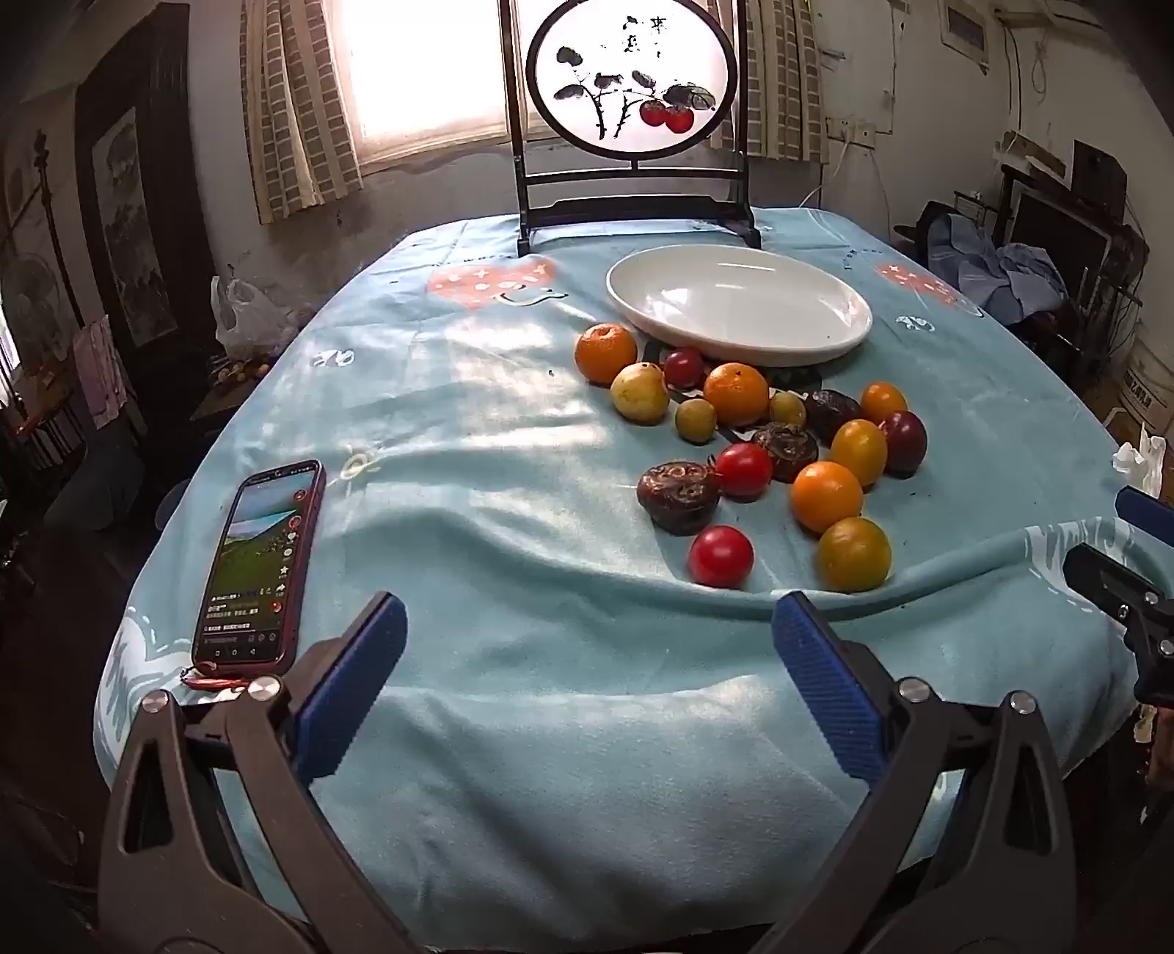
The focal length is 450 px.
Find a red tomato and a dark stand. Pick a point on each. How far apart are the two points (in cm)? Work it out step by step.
Red tomato: at (720, 555), depth ≈ 19.1 cm
Dark stand: at (634, 118), depth ≈ 51.6 cm
Offset in the image plane ≈ 54.8 cm
Depth offset = 51.6 - 19.1 = 32.5 cm
Straight-line distance = √(offset in the image plane² + depth offset²) = √(54.8² + 32.5²) = 63.7 cm
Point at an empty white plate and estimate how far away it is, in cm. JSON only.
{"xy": [734, 293], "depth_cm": 43.7}
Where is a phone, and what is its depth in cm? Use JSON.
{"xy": [257, 565], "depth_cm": 21.3}
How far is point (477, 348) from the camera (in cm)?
37.9
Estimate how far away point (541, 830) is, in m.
0.114
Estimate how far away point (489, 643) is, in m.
0.189
